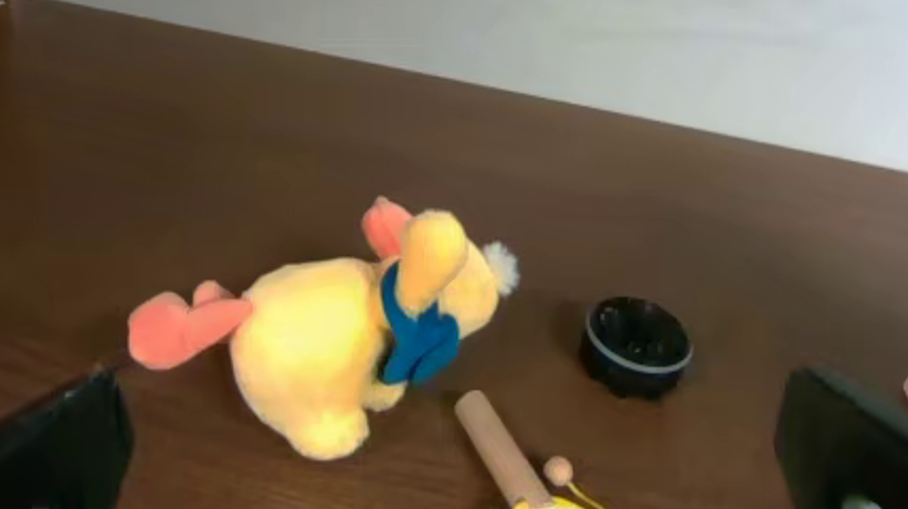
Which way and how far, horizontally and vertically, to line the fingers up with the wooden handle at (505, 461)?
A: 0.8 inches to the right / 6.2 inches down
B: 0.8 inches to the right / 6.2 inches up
A

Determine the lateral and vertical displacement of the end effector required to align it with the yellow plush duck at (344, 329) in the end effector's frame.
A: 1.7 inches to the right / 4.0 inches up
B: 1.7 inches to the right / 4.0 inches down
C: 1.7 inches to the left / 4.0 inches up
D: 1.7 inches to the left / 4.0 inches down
D

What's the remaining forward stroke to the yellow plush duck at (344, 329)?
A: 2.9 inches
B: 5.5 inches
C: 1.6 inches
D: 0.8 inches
B

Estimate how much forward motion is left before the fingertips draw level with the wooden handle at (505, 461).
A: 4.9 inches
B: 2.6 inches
A

